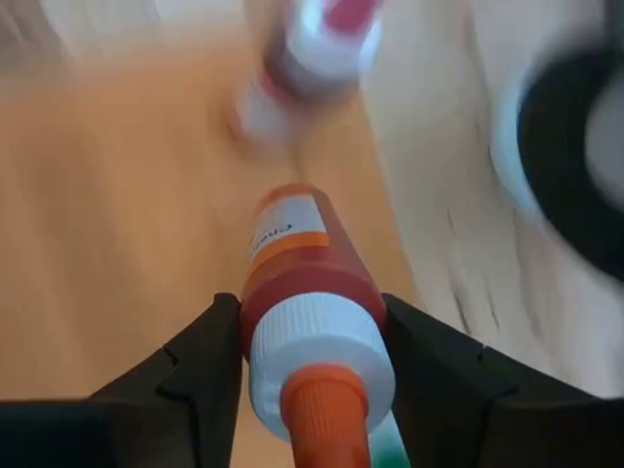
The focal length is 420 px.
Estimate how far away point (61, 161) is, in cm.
20.0
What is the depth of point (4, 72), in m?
0.19
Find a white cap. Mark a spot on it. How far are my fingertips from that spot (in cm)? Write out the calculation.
Where the fingertips would meet: pixel (308, 308), depth ≈ 10.9 cm
White cap: pixel (316, 329), depth ≈ 7.6 cm
Ahead = object depth − fingertip depth = 7.6 − 10.9 = -3.3 cm
Right of the fingertips ≈ -0.2 cm
Down from the fingertips ≈ -0.2 cm
Distance = √(ahead² + right² + down²) = √((-3.3)² + (-0.2)² + (-0.2)²) = 3.3 cm
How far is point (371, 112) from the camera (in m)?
0.23
